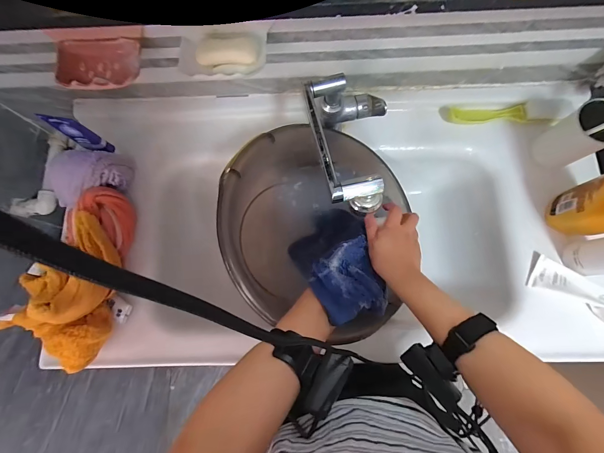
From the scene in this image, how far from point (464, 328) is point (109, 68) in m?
0.623

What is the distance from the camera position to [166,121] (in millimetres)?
624

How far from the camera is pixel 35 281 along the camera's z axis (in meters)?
0.505

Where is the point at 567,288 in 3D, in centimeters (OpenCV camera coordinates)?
(45.0, 10.5, 50.2)

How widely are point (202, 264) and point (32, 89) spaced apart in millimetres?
460

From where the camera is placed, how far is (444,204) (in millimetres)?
661

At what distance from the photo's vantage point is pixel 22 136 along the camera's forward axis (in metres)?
0.679

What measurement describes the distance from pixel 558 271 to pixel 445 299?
0.302 metres

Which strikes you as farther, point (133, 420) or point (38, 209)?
point (133, 420)

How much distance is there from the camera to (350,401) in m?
0.368

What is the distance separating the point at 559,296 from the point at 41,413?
3.989 feet

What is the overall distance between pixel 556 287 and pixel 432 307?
0.298m

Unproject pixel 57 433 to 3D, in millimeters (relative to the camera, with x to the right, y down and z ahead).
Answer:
(-677, 573, 819)

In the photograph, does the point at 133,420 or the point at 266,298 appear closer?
the point at 266,298

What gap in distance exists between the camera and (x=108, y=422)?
40.11 inches

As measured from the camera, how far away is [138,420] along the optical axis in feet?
3.850

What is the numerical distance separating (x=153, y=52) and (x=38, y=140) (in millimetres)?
480

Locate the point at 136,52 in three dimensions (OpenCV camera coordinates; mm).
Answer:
(-253, -267, 454)

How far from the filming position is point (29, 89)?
1.847ft

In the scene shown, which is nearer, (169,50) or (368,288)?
(368,288)

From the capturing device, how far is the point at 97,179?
21.61 inches

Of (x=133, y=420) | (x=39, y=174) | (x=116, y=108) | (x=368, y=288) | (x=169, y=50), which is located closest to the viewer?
(x=368, y=288)

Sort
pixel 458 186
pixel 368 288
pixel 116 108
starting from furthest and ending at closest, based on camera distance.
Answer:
pixel 458 186
pixel 116 108
pixel 368 288
